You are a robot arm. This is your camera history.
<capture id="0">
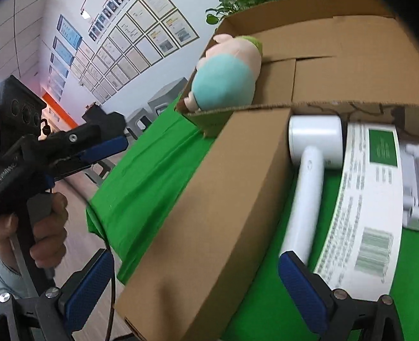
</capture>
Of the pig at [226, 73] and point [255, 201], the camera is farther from the pig at [226, 73].
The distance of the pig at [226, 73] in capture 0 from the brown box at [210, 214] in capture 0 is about 20 centimetres.
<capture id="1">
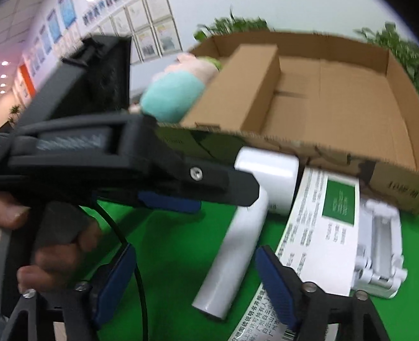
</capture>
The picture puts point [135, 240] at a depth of 18 centimetres.
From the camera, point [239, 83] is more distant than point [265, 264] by 13 centimetres.
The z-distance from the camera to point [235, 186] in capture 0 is 17 centimetres.
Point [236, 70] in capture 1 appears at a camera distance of 25 centimetres.
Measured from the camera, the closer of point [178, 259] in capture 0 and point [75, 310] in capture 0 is point [75, 310] in capture 0.
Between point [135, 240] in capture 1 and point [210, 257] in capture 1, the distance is 8 centimetres.
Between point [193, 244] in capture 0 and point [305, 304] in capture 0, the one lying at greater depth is point [193, 244] in capture 0.
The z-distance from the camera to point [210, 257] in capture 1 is 16 centimetres.
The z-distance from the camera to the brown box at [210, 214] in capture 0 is 16 centimetres.
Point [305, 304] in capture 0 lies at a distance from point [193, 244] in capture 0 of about 10 centimetres.
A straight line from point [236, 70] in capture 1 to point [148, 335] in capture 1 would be 31 centimetres long.
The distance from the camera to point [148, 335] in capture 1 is 11 centimetres.
